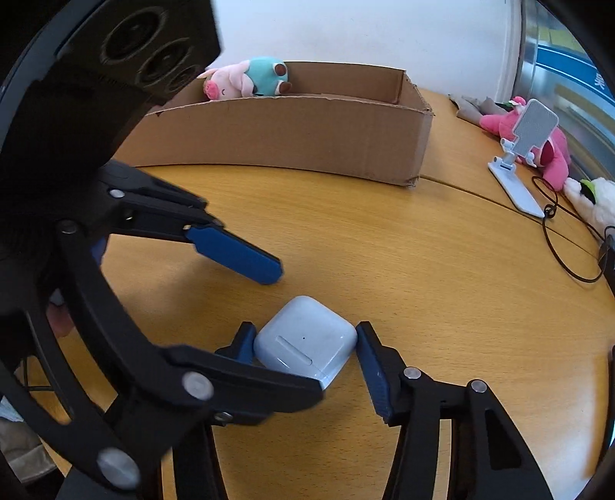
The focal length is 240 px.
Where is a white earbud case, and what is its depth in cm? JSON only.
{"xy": [305, 342], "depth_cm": 10.6}
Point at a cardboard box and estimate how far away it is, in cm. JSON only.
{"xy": [308, 130], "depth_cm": 17.6}
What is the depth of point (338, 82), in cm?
37.8
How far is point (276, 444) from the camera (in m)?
0.093
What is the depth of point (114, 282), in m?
0.152
